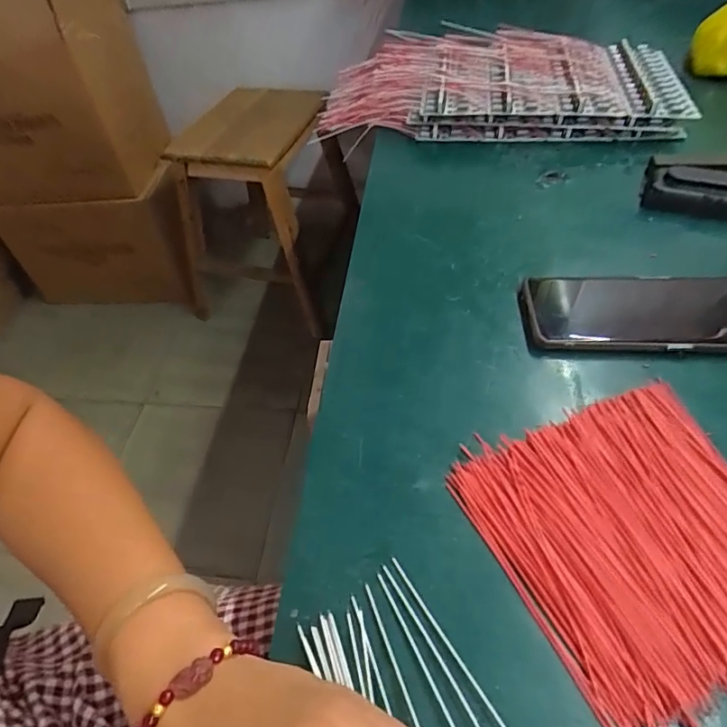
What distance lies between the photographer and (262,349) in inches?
50.76

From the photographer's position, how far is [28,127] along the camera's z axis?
3.646ft

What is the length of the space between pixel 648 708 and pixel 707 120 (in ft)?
2.01

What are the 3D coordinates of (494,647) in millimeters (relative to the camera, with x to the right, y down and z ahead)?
(66, 142, 258)

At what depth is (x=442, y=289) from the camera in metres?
0.43

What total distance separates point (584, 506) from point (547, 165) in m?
0.40

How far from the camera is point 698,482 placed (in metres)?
0.30

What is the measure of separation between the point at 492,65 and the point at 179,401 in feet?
3.34

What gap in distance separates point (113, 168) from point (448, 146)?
933mm

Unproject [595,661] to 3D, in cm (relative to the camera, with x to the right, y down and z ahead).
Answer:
(11.2, 14.4, 25.1)

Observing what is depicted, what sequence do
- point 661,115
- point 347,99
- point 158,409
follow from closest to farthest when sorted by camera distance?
point 661,115, point 347,99, point 158,409

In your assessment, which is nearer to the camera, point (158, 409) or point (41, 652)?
point (41, 652)

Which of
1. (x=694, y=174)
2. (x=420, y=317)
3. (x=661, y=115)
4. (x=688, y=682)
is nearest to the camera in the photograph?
(x=688, y=682)

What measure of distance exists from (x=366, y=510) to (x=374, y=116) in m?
0.51

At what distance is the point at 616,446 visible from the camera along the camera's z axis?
31.0 centimetres

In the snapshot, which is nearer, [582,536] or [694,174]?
[582,536]

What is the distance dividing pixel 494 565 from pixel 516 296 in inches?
8.66

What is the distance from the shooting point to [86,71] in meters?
1.05

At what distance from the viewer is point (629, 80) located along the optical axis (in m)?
0.58

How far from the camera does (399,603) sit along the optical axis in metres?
0.27

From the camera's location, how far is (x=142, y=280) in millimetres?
1449

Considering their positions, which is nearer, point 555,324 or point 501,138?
point 555,324

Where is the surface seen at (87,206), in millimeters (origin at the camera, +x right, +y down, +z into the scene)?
(-740, -423, 1345)
